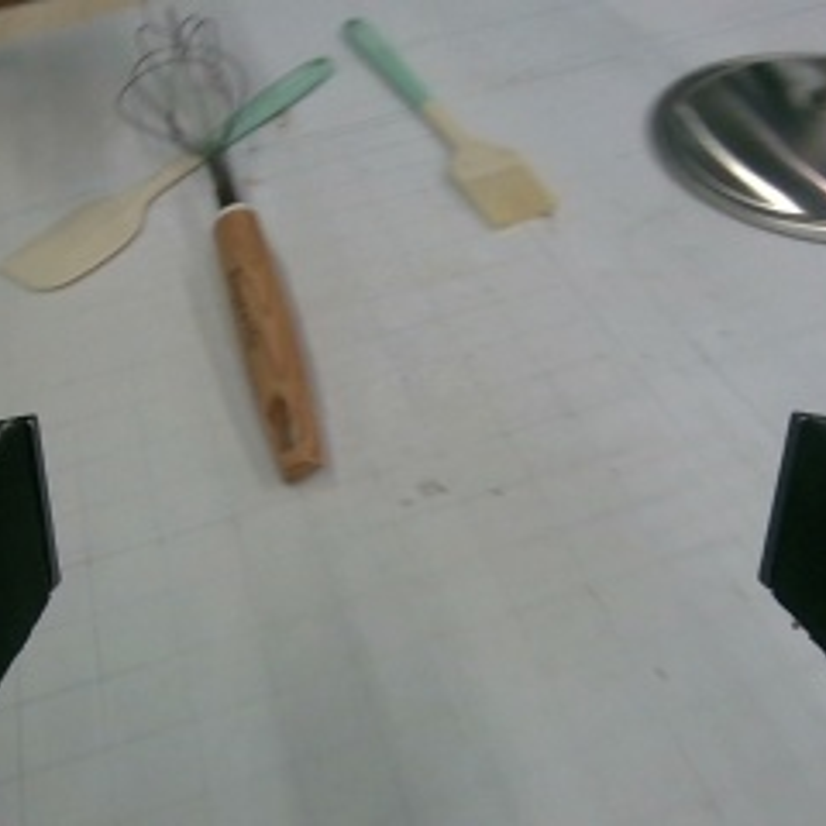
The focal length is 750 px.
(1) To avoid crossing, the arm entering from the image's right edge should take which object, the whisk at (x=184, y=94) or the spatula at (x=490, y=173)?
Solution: the spatula
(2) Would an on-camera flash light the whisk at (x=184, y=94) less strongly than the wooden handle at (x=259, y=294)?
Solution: yes
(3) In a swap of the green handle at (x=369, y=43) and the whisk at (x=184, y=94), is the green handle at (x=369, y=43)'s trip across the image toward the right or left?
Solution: left
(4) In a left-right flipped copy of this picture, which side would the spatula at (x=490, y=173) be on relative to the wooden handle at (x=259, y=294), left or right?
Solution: left
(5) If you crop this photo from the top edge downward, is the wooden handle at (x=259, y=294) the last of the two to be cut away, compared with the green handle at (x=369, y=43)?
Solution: yes
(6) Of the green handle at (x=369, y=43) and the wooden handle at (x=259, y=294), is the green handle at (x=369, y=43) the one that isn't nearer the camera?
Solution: yes
